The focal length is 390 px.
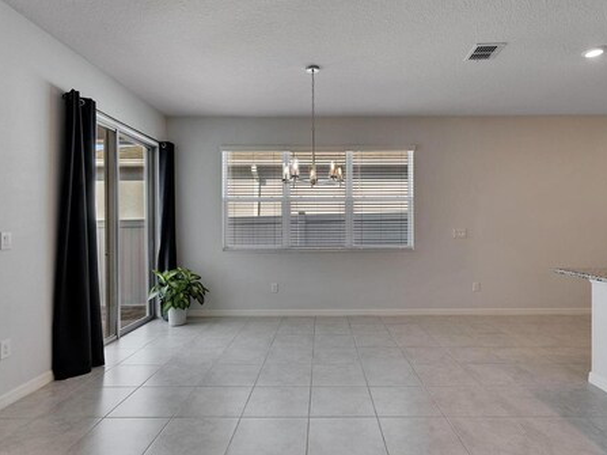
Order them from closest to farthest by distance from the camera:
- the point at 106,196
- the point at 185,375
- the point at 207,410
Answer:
the point at 207,410, the point at 185,375, the point at 106,196

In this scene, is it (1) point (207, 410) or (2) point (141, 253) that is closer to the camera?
(1) point (207, 410)

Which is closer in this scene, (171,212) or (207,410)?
(207,410)

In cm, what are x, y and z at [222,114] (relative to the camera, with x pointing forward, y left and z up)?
(546, 112, 157)

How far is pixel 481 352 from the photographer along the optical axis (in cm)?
386

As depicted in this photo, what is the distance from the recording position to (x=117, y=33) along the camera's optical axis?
319 centimetres

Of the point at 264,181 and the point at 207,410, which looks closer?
the point at 207,410

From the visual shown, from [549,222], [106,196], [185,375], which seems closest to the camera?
[185,375]

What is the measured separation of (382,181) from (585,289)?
3.24 meters

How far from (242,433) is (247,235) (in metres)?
3.41

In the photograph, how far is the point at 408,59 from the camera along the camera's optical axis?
11.7 ft

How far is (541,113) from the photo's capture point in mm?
5225

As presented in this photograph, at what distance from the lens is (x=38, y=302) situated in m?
3.22

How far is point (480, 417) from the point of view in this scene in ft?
8.38

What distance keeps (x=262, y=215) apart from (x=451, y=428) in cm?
381

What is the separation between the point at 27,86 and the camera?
3.10 meters

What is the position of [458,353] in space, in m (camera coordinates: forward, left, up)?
(3.83, -1.55, -1.25)

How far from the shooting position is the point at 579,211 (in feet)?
17.5

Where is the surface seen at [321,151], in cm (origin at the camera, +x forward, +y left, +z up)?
(553, -26, 108)

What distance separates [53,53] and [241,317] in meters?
3.67

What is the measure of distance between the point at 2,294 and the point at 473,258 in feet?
17.1

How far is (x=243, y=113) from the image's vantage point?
211 inches

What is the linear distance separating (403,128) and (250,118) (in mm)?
2184
